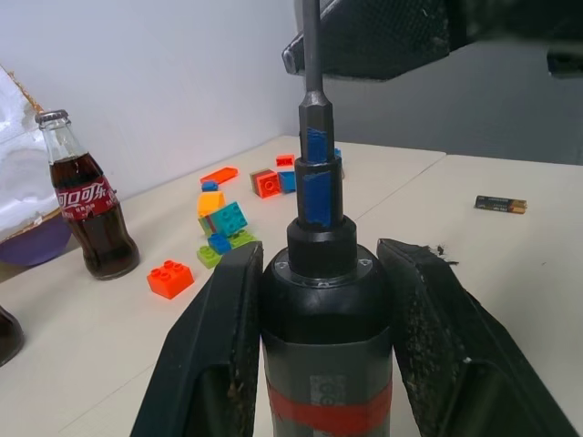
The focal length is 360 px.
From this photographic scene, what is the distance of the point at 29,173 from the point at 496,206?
0.553 meters

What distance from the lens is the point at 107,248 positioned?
0.402 meters

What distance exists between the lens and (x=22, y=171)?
432 mm

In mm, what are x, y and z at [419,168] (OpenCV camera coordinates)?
(196, -79, 550)

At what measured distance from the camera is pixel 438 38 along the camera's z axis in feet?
0.299

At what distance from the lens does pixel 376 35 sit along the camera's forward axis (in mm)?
88

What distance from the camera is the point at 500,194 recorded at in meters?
0.432

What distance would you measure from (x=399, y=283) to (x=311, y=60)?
0.055m

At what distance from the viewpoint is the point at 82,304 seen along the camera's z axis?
14.78 inches

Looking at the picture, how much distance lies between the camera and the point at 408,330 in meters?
0.076

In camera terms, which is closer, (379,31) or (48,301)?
(379,31)

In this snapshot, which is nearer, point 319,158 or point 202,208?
point 319,158

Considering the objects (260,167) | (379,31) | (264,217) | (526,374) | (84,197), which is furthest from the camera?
(260,167)

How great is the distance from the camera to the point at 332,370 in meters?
0.079

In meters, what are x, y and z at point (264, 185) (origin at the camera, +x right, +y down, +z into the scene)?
(-0.041, -0.054, 0.554)

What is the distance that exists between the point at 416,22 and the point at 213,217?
357 millimetres

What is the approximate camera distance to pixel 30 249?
1.479 feet

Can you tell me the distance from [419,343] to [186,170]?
0.707 meters

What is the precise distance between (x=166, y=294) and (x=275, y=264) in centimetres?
29.9

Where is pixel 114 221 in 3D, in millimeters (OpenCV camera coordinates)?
(-197, 2, 399)

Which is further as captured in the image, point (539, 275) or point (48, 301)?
point (48, 301)

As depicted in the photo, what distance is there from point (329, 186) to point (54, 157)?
38.2 centimetres

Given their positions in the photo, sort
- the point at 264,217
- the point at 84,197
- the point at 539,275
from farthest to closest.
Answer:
the point at 264,217 > the point at 84,197 > the point at 539,275
